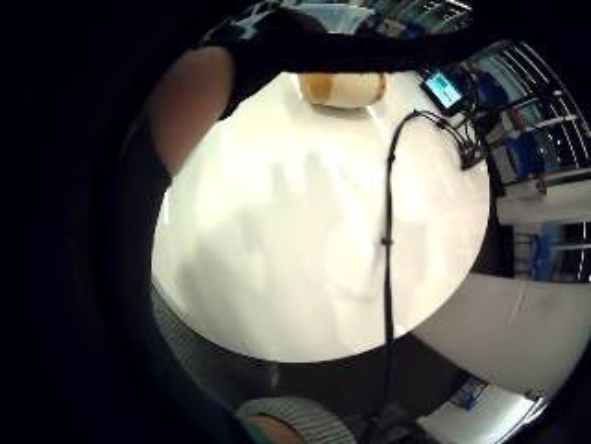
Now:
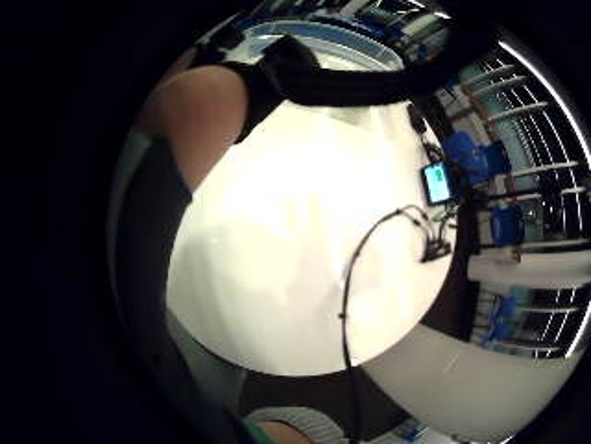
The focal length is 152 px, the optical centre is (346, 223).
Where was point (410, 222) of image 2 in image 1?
[434, 125]
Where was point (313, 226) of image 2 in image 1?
[324, 127]
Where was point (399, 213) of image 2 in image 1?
[419, 115]
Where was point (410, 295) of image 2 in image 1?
[466, 206]
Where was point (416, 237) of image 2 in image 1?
[446, 143]
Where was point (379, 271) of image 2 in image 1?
[422, 173]
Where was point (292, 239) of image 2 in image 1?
[302, 144]
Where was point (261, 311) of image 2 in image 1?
[275, 253]
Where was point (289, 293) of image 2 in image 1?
[311, 212]
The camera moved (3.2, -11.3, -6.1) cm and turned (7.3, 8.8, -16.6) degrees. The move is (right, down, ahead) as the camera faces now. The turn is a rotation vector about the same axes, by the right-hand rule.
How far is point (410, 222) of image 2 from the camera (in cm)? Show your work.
Match in image 1: (434, 125)
Lens distortion: too large to triangulate
Depth ~ 35.3 cm
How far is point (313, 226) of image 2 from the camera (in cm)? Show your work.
Match in image 1: (324, 127)
Lens distortion: too large to triangulate
Depth ~ 24.1 cm
